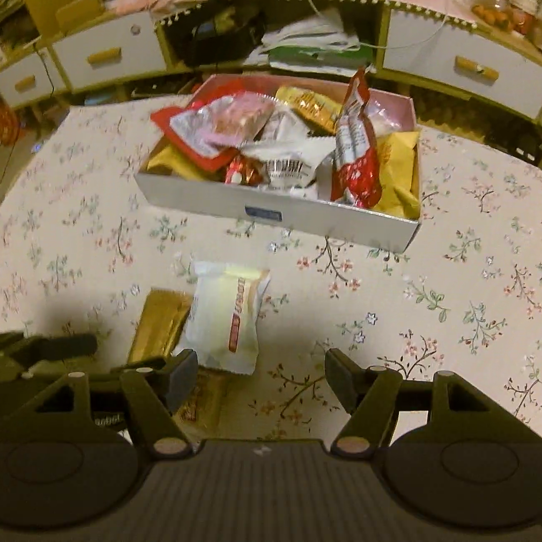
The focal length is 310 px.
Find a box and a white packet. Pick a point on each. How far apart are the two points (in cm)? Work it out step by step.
Box: at (338, 221), depth ≈ 23.9 cm
White packet: at (220, 326), depth ≈ 22.7 cm
Gap across the image ≈ 12.3 cm
Depth gap = 23.9 - 22.7 = 1.2 cm
Straight-line distance = sqrt(gap across the image^2 + depth gap^2) = sqrt(12.3^2 + 1.2^2) = 12.4 cm
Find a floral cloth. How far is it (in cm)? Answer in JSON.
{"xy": [484, 298], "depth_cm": 22.7}
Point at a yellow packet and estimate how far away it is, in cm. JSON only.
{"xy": [396, 153], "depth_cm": 23.4}
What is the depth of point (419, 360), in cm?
21.2
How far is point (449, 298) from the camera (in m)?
0.230
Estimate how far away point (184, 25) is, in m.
0.544
